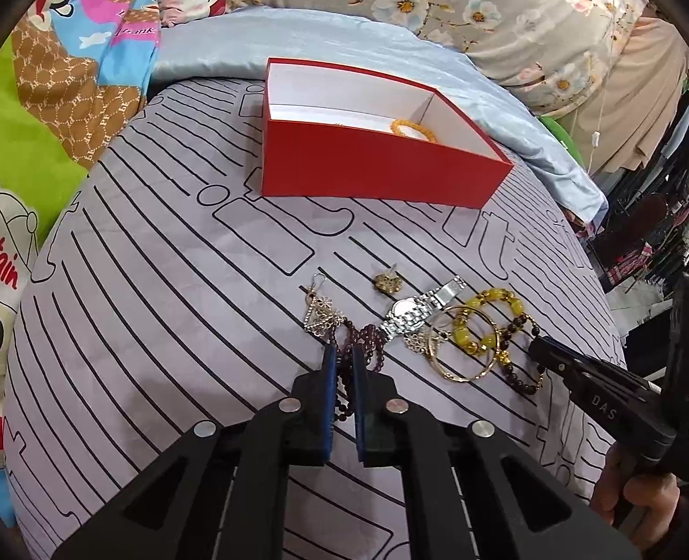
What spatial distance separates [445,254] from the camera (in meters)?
0.220

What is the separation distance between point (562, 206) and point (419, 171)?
56.0 cm

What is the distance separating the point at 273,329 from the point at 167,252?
89mm

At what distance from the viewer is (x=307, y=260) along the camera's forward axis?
0.596ft

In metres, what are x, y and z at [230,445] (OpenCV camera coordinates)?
(-0.032, 0.047, 0.064)

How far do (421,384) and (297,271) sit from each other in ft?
0.347

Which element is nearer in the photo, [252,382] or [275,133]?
[252,382]

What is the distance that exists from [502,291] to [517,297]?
0.028 metres

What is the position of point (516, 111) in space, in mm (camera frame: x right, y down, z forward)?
(573, -558, 664)

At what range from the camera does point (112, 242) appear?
0.144m

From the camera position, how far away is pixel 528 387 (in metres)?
0.172

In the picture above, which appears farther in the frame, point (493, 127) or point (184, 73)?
point (493, 127)

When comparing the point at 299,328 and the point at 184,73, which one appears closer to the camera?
the point at 299,328

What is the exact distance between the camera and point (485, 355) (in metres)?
0.181

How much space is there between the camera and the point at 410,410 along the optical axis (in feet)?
0.246

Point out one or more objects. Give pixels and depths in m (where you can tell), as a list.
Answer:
- thin gold bangle [463,345]
- light blue blanket [501,104]: 0.609 m
- open red box [380,171]: 0.203 m
- orange beaded bracelet [411,128]
- silver metal watch [416,311]: 0.177 m
- grey bedsheet [163,280]: 0.146 m

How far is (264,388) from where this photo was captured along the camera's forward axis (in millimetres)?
135

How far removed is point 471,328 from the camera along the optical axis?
0.627 feet
